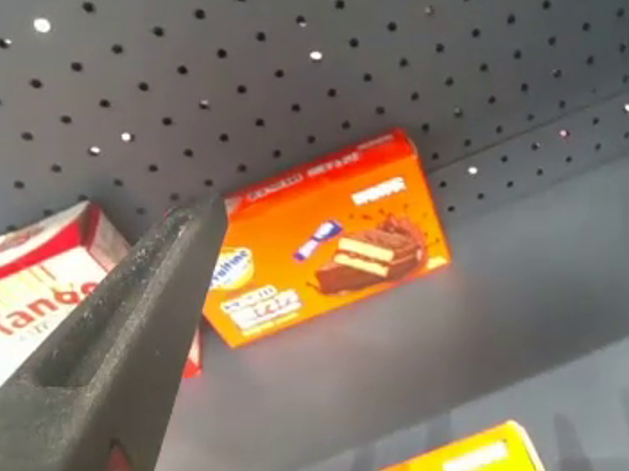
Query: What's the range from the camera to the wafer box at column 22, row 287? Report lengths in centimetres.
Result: 37.1cm
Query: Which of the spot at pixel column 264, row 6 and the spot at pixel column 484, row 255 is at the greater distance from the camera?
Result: the spot at pixel column 484, row 255
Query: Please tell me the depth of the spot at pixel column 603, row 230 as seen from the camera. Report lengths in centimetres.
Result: 39.4cm
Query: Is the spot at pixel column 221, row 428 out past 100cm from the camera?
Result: nope
